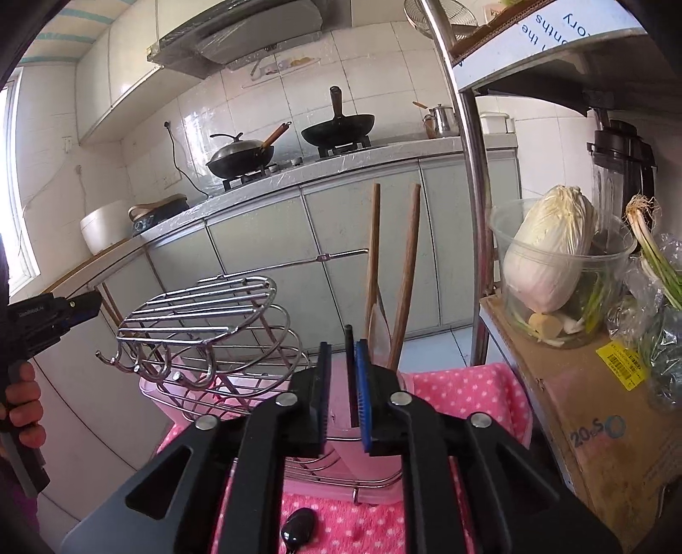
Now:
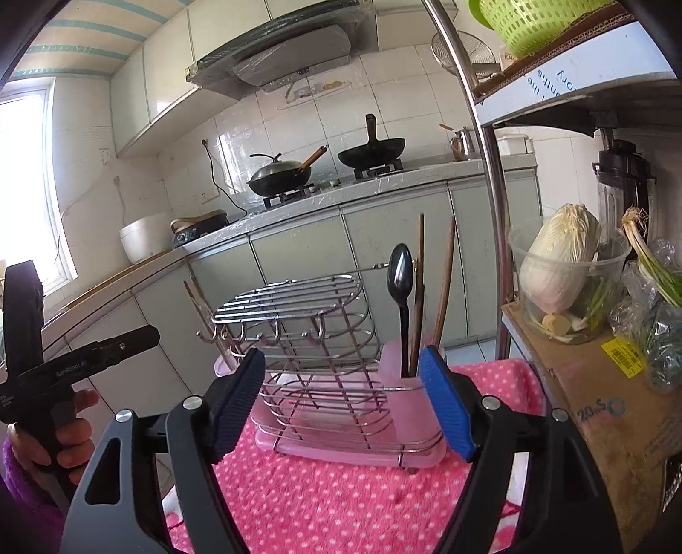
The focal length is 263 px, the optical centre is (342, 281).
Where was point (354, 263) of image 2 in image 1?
[316, 247]
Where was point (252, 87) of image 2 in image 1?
[217, 65]
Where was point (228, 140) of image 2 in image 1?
[191, 121]
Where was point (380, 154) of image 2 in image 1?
[346, 131]
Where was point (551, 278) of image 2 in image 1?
[543, 272]
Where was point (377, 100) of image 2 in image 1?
[347, 76]
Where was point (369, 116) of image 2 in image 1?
[334, 89]
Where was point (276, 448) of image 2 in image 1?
hidden
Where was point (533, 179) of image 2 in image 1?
[513, 160]
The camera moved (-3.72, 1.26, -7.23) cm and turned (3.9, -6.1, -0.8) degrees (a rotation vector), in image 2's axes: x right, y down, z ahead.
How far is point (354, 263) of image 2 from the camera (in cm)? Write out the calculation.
In image 1: (316, 247)
Lens distortion: small
With the camera's turn undone = (316, 247) rotated by (-3.9, 6.1, 0.8) degrees = (345, 265)
Parallax in x = 345 - 354 = -9 px, too small to triangulate
Depth by eye ≈ 99.6 cm
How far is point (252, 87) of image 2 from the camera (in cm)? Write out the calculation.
In image 1: (217, 65)
Lens distortion: too large to triangulate
Depth by eye ≈ 120.6 cm
